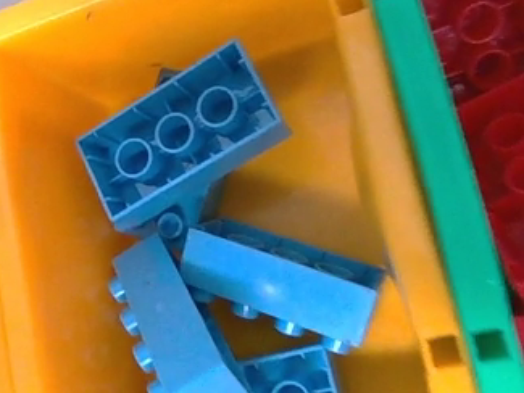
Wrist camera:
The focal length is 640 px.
Wider than 0.9 inches? I mean the blue lego at (199, 124). Format: JSON
Answer: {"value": true}
If you measured the blue lego at (199, 124) with a tape, what would you get along its longest side? [inches] Format: JSON
Answer: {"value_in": 2.5}
Could you estimate how far the blue brick at (199, 390) is from the camera? [inches] Format: JSON
Answer: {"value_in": 7.1}
